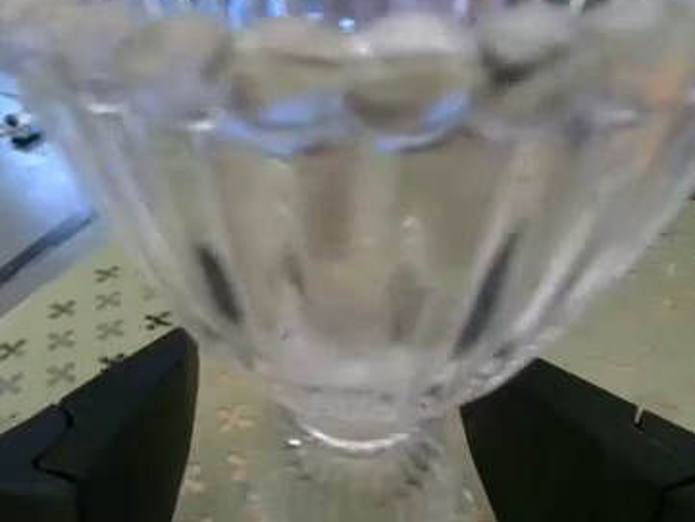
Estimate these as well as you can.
Could you tell me how far apart point (694, 282) and point (137, 453) really are (meters)? Reply in plain English.
It comes to 0.139 metres.
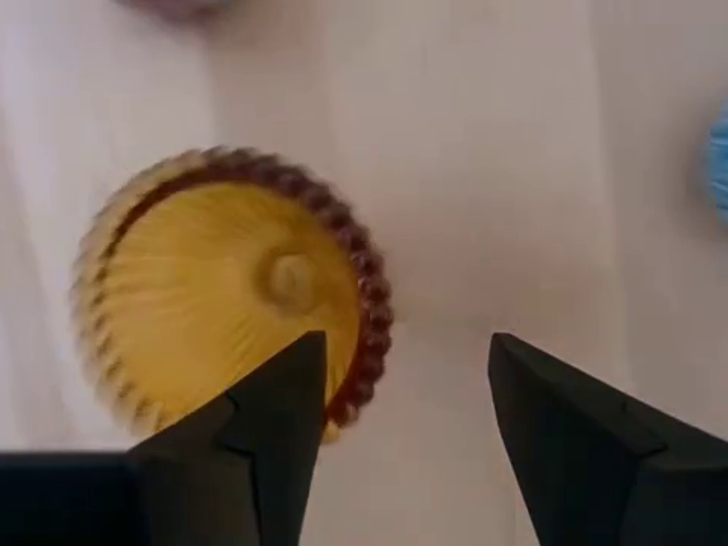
Could you tell me how far apart point (486, 496) and point (32, 255) really are (meters)? Reply in plain English.
It comes to 0.214 metres.
